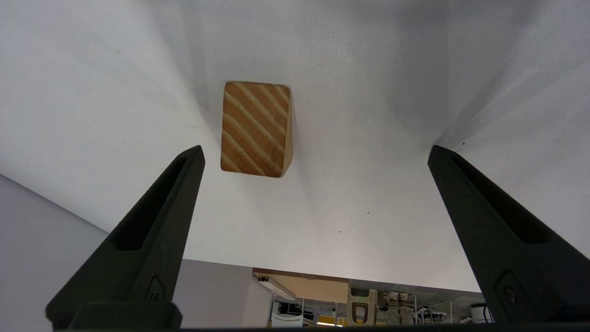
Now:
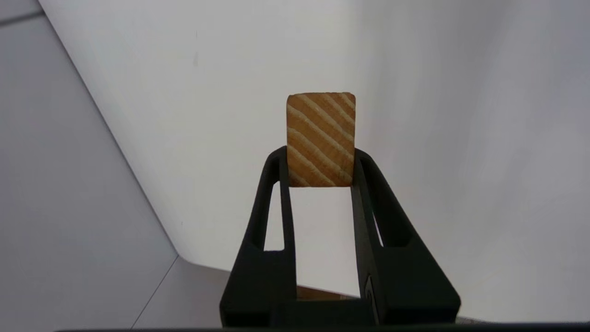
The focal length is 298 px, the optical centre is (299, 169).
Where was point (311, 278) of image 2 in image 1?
[338, 269]
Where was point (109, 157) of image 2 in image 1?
out of view
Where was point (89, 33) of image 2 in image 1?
out of view
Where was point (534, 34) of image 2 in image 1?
out of view
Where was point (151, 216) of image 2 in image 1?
[63, 218]
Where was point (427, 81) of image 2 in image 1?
out of view
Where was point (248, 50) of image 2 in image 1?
out of view
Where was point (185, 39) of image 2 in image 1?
out of view
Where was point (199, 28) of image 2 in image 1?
out of view
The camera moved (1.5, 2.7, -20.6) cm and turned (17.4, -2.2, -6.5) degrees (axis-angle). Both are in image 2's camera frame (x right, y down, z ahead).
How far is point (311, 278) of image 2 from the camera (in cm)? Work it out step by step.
In image 1: (338, 269)
Lens distortion: small
Corrected for the turn = (338, 269) rotated by (-17.4, 2.2, 6.5) degrees = (338, 391)
Shift in y = 391 - 278 = 113 px
Pixels from centre = 391 - 169 = 222 px
Depth = (focal length * move down - pixels from centre * move ahead) / shift = (298 * 2.7 - 222 * (-20.6)) / 113 = (804.6 - (-4573.2)) / 113 = 5377.8 / 113 = 47.6 cm
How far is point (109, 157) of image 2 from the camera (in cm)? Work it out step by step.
In image 1: out of view, so can't triangulate
Depth by eye ≈ 37.6 cm
